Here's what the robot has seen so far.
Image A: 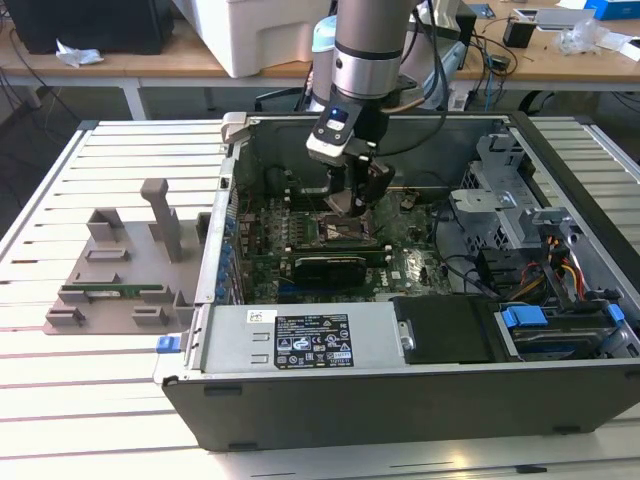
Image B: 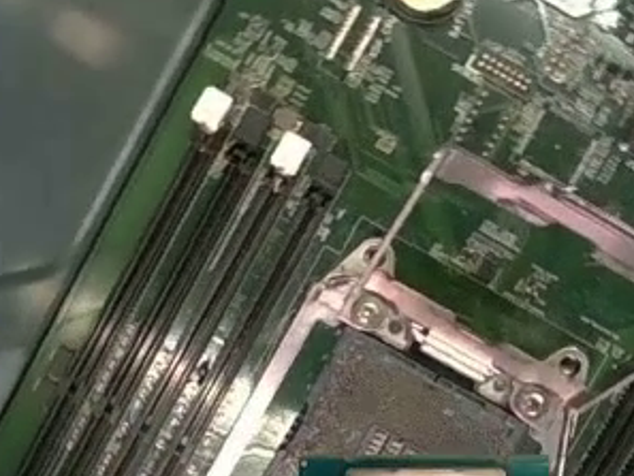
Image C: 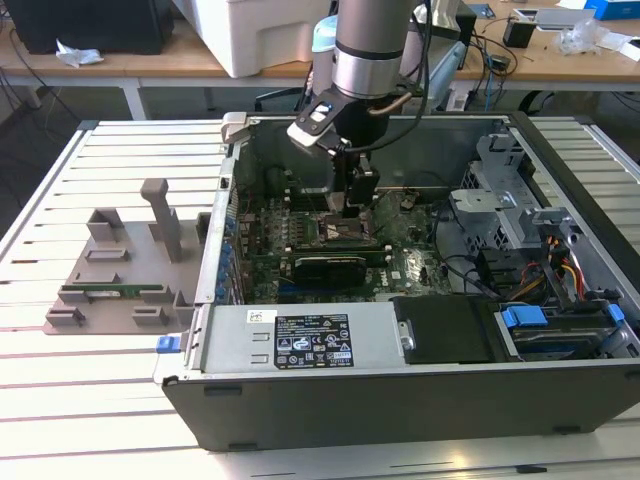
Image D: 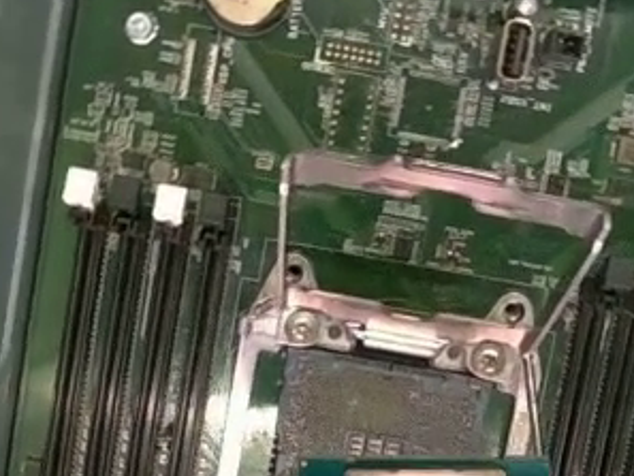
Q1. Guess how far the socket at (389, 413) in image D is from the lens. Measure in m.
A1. 0.211

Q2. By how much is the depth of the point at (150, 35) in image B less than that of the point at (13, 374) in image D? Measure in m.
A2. 0.033

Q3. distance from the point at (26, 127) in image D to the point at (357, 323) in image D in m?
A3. 0.091

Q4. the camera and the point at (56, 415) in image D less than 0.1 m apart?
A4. no

